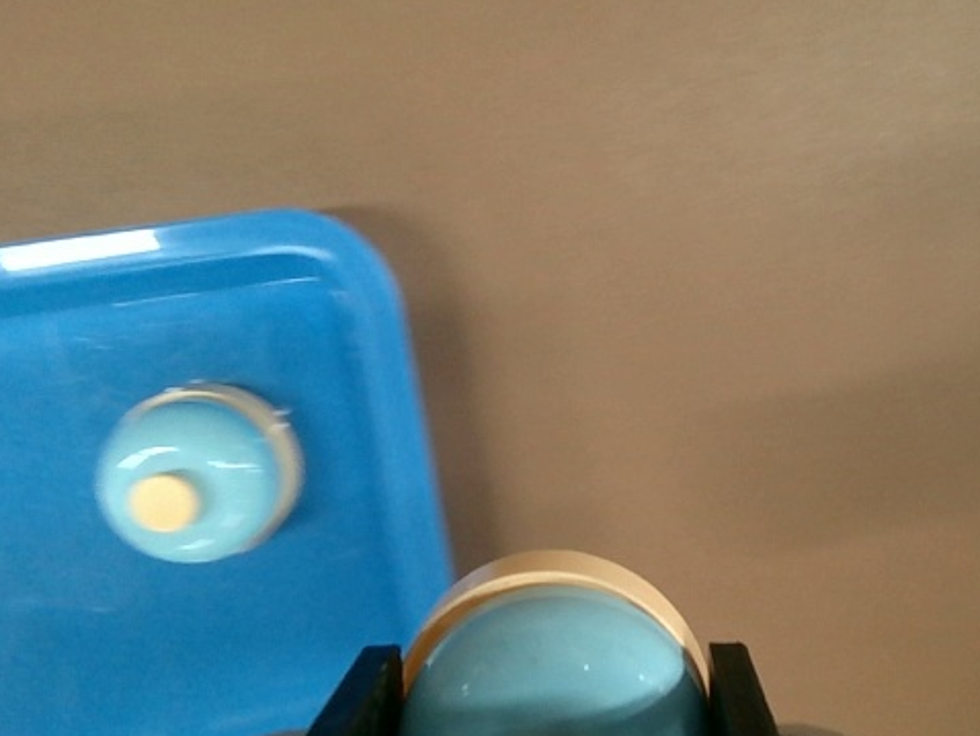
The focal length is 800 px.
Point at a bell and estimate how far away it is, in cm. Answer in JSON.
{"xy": [556, 722], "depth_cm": 12.5}
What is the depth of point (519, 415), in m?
0.304
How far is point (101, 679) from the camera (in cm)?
30.7
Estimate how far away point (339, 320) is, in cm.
28.9
